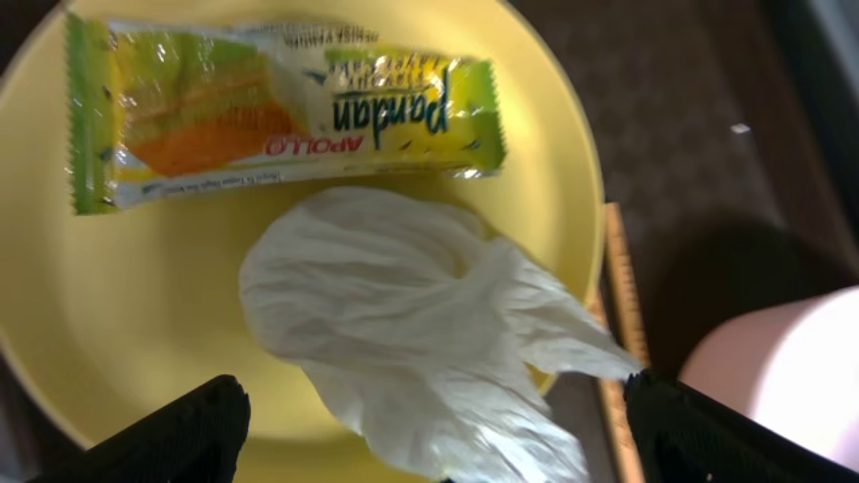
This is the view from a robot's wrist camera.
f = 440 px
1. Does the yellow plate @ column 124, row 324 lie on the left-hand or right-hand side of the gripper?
left
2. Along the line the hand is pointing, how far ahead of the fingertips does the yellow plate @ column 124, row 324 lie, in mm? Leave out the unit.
35
